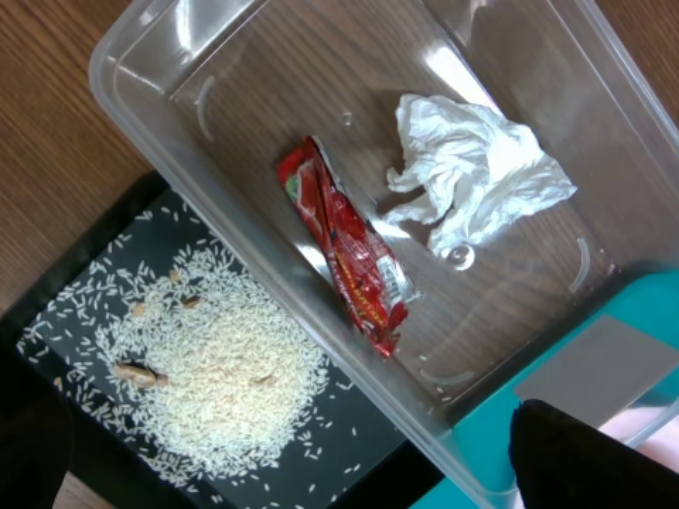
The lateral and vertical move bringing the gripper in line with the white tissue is 4 inches right and 0 inches up.
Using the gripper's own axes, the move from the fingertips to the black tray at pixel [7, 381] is 7 inches left, 5 inches down and 6 inches forward.
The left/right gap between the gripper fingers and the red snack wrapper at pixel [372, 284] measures 2 inches right.
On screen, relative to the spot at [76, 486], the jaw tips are higher.
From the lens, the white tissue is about 10 inches away.
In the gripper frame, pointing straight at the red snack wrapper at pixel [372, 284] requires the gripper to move down.
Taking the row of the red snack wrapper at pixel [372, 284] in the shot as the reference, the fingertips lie below it.
